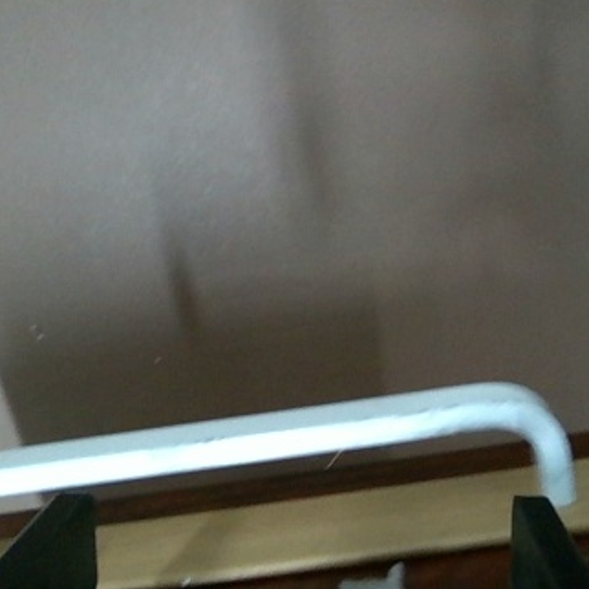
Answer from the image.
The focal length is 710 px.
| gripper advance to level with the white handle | 0.4 inches |
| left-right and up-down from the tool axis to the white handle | right 1.1 inches and up 0.8 inches |
